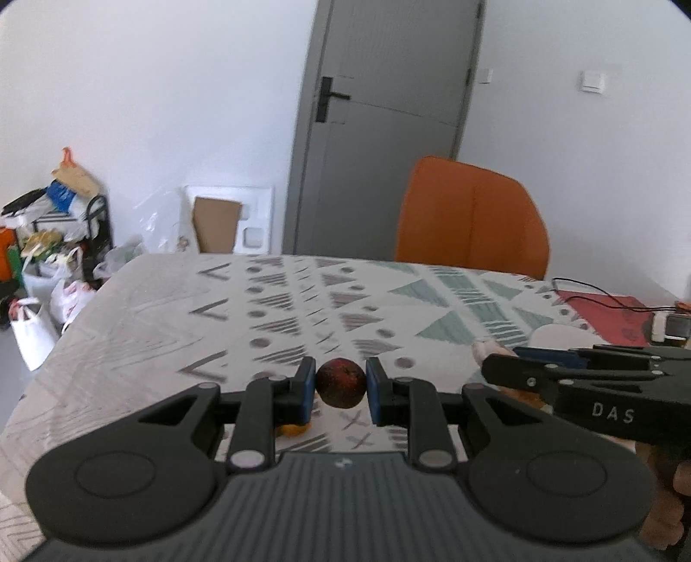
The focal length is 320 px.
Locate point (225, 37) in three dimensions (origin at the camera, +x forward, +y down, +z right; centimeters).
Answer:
(107.4, -116.2, -54.4)

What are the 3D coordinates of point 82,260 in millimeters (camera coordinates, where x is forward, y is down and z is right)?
(1161, -137, -1249)

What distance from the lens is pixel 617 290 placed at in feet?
2.327

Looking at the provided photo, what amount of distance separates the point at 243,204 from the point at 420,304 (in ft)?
4.376

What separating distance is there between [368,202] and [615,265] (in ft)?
3.993

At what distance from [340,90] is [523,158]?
88.5 centimetres

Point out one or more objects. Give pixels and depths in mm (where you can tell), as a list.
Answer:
- cluttered rack (56, 242)
- black cable (605, 305)
- orange chair (473, 221): 762 mm
- grey door (389, 121): 1438 mm
- patterned tablecloth (302, 303): 351 mm
- small dark red round fruit (341, 383): 126 mm

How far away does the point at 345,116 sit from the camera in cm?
139.1

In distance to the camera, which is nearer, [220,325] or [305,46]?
[220,325]

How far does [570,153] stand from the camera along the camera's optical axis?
85.8cm

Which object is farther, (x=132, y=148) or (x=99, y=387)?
(x=132, y=148)

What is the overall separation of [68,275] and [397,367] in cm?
145.9

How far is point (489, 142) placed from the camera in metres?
1.320

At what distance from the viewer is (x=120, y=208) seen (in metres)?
1.365

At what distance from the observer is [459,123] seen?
1496 millimetres

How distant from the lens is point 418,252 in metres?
0.667

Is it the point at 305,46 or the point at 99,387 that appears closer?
the point at 99,387

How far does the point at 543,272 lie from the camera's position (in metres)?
0.744
